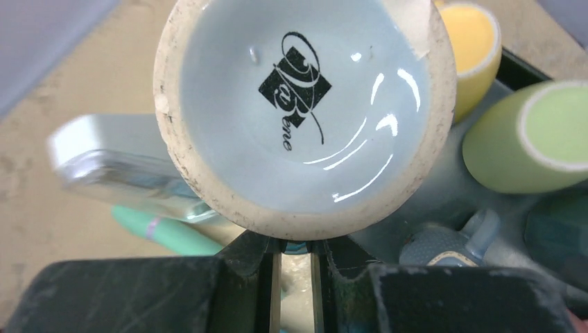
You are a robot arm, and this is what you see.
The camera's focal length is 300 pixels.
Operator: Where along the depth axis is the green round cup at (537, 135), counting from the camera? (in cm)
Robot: 18.6
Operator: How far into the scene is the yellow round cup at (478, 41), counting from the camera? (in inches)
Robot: 7.8
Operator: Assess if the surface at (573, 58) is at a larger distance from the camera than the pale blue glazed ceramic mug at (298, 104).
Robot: Yes
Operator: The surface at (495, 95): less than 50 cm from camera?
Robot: Yes
